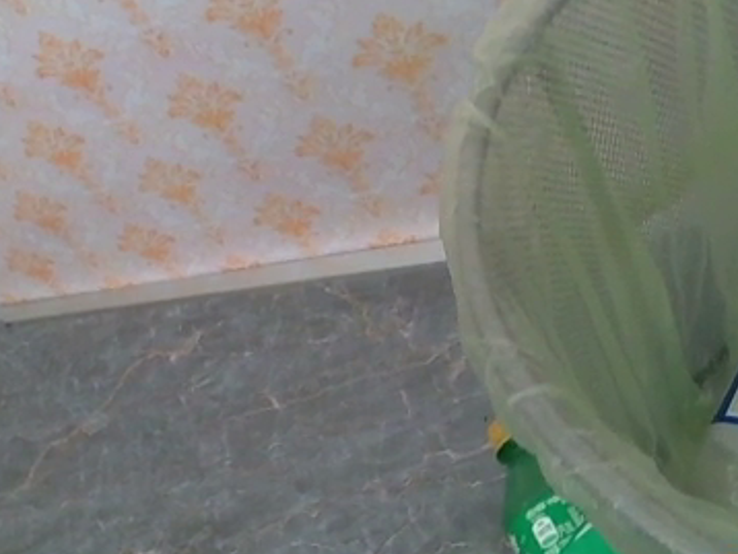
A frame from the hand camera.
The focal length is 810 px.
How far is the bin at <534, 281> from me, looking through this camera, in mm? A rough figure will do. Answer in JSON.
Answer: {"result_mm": 272}
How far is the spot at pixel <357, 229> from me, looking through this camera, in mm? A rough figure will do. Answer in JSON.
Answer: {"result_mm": 645}
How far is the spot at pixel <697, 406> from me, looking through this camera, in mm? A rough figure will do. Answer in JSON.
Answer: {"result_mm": 441}
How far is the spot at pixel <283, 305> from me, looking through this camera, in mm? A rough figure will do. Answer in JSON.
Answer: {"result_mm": 639}
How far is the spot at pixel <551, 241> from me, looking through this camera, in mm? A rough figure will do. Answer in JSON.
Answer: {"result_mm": 289}
